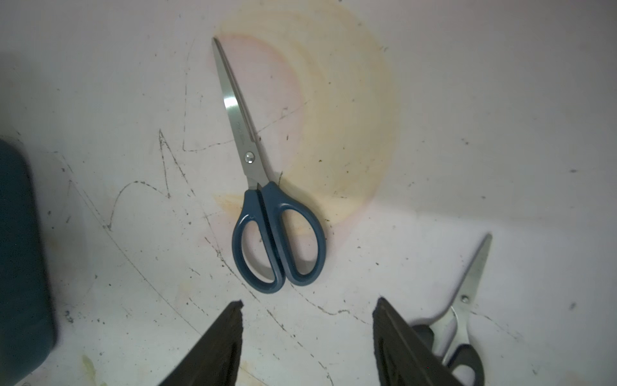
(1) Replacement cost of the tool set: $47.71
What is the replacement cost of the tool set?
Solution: $47.71
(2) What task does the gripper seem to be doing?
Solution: It seems to be getting ready to pick up a pair of scissors.
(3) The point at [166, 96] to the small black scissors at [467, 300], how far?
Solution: 24.4 cm
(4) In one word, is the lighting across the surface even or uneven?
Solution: Uneven
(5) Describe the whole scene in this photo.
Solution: Two closed pairs of scissors lie on a scratched, stained, pale surface, one with dark blue handles and a smaller one with dark handles at the lower right. Part of a dark teal object shows at the left edge. Two dark gripper fingers reach in from the bottom.
